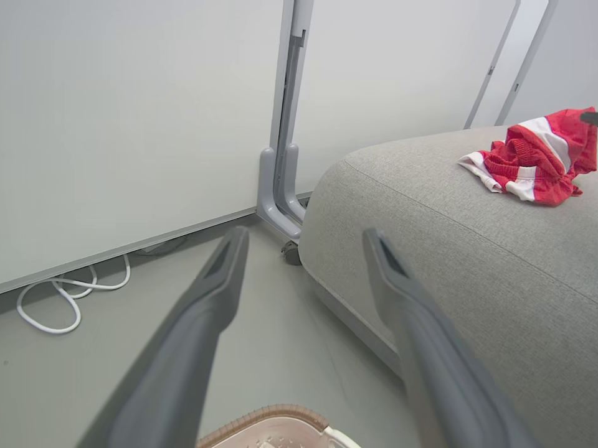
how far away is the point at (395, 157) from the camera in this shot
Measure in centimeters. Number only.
47.7
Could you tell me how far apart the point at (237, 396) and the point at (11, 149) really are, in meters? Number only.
0.494
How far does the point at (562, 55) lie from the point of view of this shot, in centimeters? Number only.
100.1
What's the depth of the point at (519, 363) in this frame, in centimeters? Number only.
30.6
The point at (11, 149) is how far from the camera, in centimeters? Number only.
43.1
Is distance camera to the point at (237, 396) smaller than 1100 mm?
Yep.
